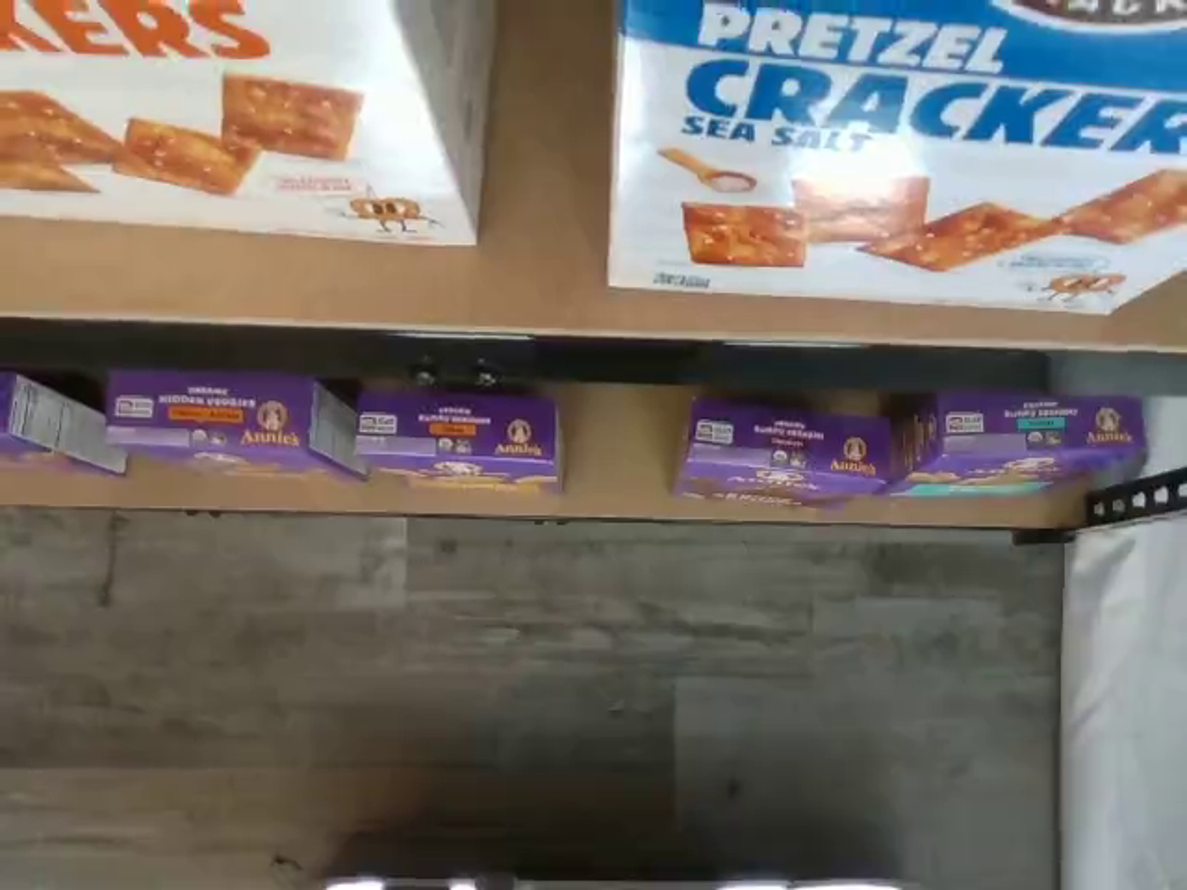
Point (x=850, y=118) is 4.5 in above the shelf.
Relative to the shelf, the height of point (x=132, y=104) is 3.4 in.
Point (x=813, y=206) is 2.8 in above the shelf.
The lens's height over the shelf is 12.1 in.
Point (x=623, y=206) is 2.5 in above the shelf.
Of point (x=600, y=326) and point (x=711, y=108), point (x=600, y=326) is lower.
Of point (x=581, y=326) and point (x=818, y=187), point (x=581, y=326) is lower.
